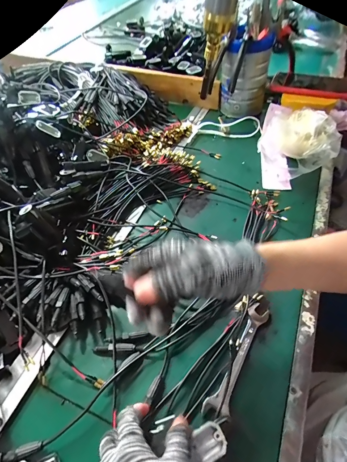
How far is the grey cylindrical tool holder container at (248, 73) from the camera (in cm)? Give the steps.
Edge pixels: (243, 25), (225, 116)
True size across the view ≈ 19.6 cm
Size in the image = √((243 − 225)² + (116 − 25)²) = 93 px
Focal length ≈ 270 px
Depth = focal length × true size / size in the image = 270 × 19.6 / 93 = 56.9 cm
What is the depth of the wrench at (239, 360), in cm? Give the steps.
Edge pixels: (261, 301), (215, 412)
True size across the view ≈ 14.1 cm
Size in the image = √((261 − 215)² + (412 − 301)²) = 120 px
Depth = focal length × true size / size in the image = 270 × 14.1 / 120 = 31.7 cm
